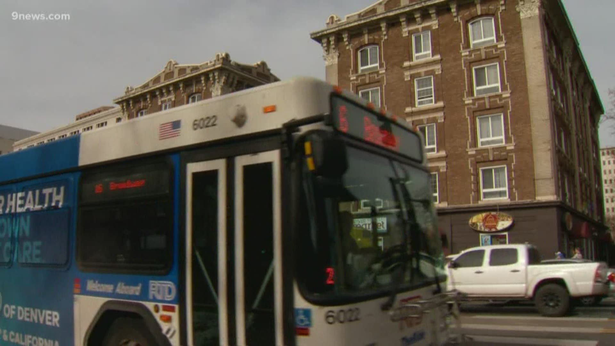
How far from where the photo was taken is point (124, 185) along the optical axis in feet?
16.5

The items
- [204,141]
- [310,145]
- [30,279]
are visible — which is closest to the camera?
[310,145]

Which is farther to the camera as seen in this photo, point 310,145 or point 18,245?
point 18,245

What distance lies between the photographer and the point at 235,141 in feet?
13.9

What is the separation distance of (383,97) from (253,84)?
14260 millimetres

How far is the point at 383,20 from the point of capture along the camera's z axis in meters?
30.0

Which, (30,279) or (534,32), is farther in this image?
(534,32)

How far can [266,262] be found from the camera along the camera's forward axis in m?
3.83

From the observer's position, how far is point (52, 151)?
603 cm

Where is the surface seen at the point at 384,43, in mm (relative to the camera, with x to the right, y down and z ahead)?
(4784, -8047, 30297)

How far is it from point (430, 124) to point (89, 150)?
24.8m

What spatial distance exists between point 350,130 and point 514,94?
24.8 m

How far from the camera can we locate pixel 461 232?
87.9 ft

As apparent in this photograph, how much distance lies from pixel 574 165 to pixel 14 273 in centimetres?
3308

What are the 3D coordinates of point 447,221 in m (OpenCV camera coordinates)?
(7.71, 2.69, 26.89)

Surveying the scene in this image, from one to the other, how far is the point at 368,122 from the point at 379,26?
27732 mm

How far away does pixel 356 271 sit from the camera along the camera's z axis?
3.82 m

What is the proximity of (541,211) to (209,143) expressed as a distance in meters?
24.2

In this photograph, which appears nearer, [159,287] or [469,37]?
[159,287]

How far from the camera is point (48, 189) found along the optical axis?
5.92 m

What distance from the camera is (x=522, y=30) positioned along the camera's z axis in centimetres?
2631

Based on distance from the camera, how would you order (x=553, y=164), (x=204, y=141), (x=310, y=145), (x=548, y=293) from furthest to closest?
(x=553, y=164) > (x=548, y=293) > (x=204, y=141) > (x=310, y=145)

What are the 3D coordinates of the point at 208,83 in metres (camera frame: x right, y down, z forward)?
(-7.84, -7.08, 38.44)
